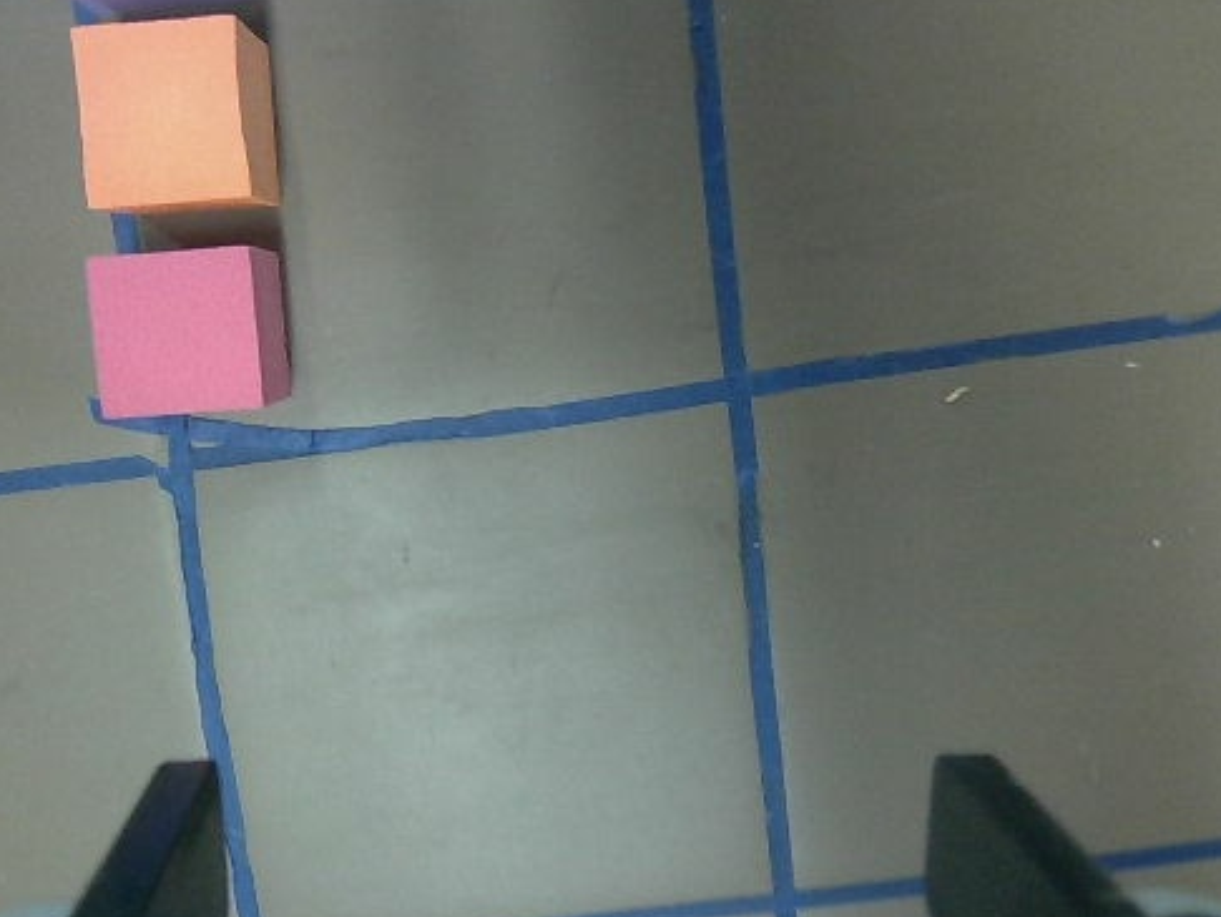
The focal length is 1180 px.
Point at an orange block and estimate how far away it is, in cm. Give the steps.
Pixel: (179, 129)
Edge pixels: (81, 122), (271, 108)
Size in pixels = sqrt((271 - 81)^2 + (122 - 108)^2) = 191 px
Physical size: about 7.0 cm
Depth = focal length * physical size / size in pixels = 1180 * 7.0 / 191 = 43.2 cm
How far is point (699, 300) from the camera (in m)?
0.480
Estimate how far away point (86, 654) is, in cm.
51.2
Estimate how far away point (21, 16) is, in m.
0.463
